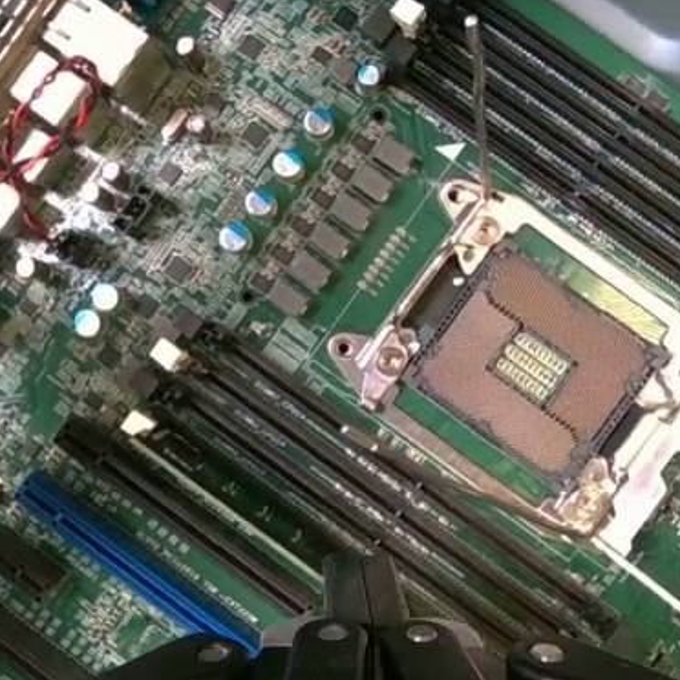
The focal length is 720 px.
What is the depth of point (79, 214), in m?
0.218
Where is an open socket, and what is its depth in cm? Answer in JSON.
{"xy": [536, 366], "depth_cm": 21.1}
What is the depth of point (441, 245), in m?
0.209
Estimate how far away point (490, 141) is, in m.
0.210
